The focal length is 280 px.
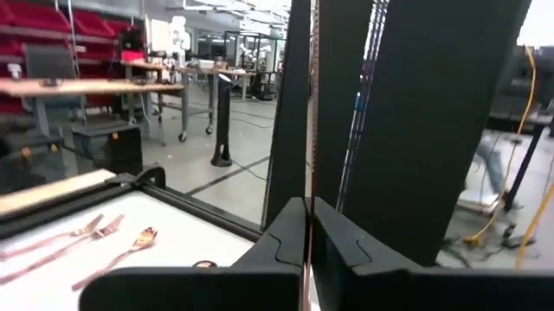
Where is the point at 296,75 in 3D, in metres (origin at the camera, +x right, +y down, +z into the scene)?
(0.101, -0.442, 1.524)

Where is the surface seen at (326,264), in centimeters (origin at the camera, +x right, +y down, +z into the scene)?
(1.3, 2.9, 7.3)

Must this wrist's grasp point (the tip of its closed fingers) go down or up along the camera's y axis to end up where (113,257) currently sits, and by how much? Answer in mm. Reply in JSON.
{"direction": "down", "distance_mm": 158}

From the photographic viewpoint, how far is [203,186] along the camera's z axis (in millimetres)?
2596

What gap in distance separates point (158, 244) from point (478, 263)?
6.994 ft

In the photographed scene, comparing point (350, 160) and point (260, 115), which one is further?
point (260, 115)

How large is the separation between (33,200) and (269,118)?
4.502 meters

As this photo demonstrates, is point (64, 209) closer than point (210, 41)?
Yes

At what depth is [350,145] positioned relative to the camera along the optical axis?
140.9 cm

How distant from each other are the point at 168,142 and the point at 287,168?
250.3cm

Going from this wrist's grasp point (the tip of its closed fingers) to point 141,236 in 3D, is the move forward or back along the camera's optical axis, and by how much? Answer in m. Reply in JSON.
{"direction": "forward", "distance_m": 0.425}

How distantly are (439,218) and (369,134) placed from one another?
22.41 inches

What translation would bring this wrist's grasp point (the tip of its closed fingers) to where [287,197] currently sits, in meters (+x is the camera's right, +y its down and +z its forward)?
(0.051, 0.236, 1.634)

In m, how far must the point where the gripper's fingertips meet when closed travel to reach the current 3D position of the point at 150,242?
0.510

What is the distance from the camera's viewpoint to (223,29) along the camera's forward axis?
16.175 ft

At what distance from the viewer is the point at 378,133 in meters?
1.344

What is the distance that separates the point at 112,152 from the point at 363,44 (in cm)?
206.7

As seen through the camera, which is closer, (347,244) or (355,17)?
(347,244)

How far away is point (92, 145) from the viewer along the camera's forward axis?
2.108 meters

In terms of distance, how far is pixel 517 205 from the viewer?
2.685 meters

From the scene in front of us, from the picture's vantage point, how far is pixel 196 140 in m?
3.860

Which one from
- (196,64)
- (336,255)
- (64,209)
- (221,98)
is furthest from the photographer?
(196,64)

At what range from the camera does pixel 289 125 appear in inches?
63.89

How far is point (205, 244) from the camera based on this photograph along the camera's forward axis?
54.6 cm

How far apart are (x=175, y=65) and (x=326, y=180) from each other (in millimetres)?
2756

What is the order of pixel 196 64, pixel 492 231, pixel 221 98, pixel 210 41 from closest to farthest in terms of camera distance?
pixel 492 231 < pixel 221 98 < pixel 196 64 < pixel 210 41

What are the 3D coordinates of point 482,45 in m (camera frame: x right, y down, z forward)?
(0.833, -0.453, 1.126)
